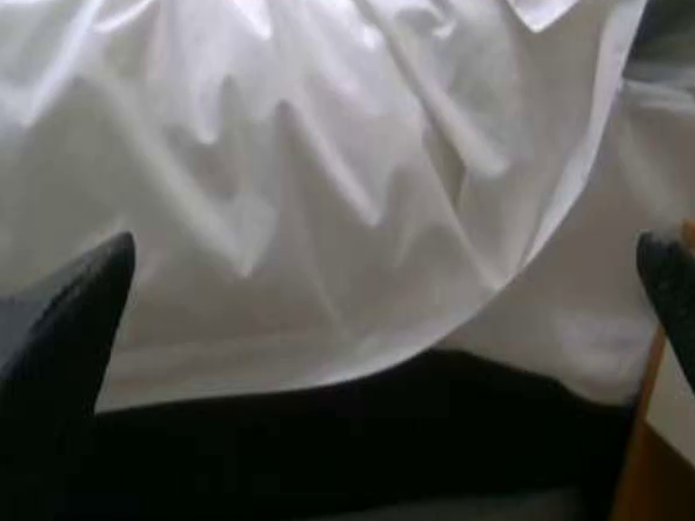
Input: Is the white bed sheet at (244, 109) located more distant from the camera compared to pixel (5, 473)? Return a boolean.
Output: true
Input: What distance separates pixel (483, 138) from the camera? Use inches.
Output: 15.3
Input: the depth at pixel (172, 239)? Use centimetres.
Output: 36.0
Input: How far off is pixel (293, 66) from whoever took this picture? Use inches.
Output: 15.0
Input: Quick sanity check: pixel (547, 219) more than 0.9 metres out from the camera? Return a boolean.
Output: false
